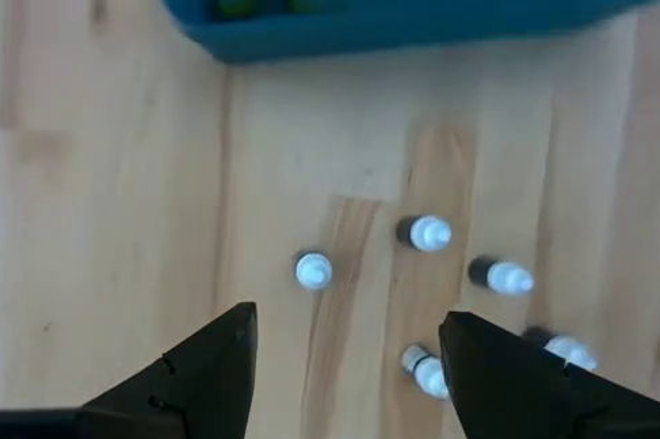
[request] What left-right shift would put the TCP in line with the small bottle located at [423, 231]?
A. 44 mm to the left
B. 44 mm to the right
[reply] B. 44 mm to the right
